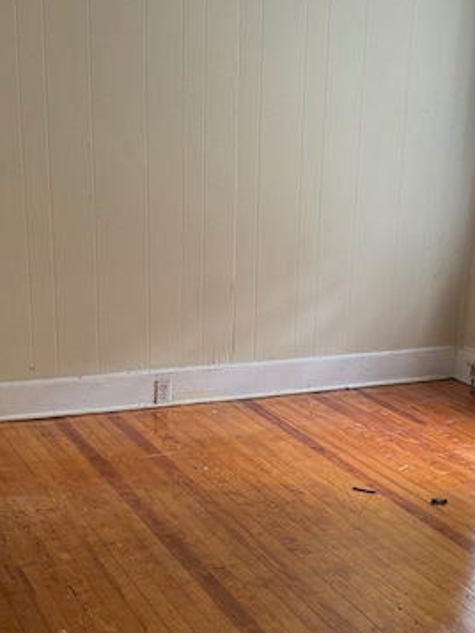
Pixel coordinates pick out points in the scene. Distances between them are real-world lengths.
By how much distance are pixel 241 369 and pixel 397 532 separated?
1632 mm

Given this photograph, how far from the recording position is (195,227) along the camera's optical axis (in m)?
4.71

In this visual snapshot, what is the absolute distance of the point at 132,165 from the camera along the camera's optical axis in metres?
4.55

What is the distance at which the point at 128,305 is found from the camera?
4639 millimetres

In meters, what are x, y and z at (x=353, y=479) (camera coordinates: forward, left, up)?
(3.92, -0.44, -0.61)

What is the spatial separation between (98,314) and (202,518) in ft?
4.50

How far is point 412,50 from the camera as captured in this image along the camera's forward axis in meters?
4.99

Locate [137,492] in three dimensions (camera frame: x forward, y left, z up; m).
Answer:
(3.71, 0.36, -0.62)

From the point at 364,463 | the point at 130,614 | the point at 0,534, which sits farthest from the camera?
the point at 364,463

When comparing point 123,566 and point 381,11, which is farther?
point 381,11

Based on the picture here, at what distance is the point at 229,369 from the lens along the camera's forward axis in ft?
16.0

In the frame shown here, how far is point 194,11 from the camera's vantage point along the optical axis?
4.55m

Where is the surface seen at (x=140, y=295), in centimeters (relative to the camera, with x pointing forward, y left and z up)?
(465, 42, 8)

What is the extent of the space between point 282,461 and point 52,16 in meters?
1.96

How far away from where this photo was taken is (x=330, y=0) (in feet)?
15.7

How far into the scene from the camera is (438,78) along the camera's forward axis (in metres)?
5.07

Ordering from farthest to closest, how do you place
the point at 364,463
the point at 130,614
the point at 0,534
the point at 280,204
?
the point at 280,204 > the point at 364,463 > the point at 0,534 > the point at 130,614

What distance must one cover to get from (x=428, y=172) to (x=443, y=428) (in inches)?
50.5

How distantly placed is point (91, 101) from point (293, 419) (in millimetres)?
1571

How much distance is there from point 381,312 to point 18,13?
2127 mm

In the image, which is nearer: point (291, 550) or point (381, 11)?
point (291, 550)

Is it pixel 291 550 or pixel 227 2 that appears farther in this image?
pixel 227 2

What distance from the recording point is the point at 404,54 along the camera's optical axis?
4979 millimetres
